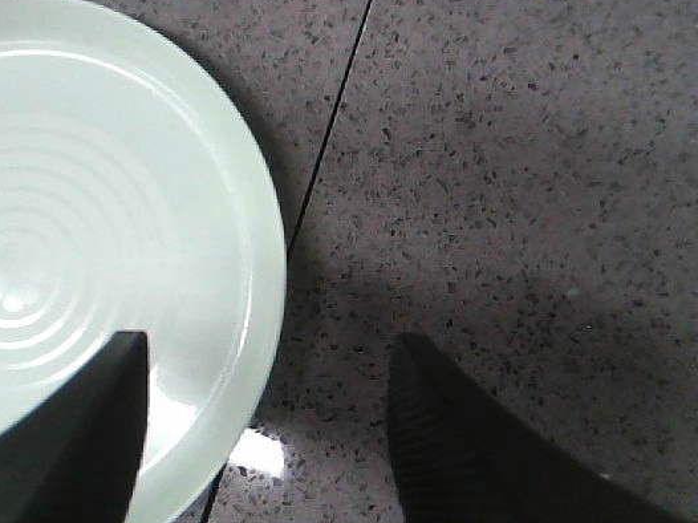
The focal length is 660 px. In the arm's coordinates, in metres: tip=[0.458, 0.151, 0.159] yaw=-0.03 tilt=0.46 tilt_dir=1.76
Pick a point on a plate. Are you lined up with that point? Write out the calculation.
Plate: pixel (59, 185)
Going straight down, the gripper lands at: (295, 335)
Error right in the picture ~ -0.079 m
Error up in the picture ~ 0.048 m
Picture right, in the arm's axes = (cos(yaw), sin(yaw)) = (cos(-0.03), sin(-0.03)) = (1.000, -0.030)
Picture up, in the arm's axes = (-sin(yaw), cos(yaw)) = (0.030, 1.000)
Move = error right * picture right + error up * picture up = -0.079 * (1.000, -0.030) + 0.048 * (0.030, 1.000) = (-0.078, 0.050) m
Goal = tip + move = (0.458, 0.151) + (-0.078, 0.050) = (0.380, 0.201) m
Distance to move = sqrt((-0.078)**2 + 0.050**2) = 0.093 m
Lined up (within 0.02 m)? 0.093 >= 0.02, so no
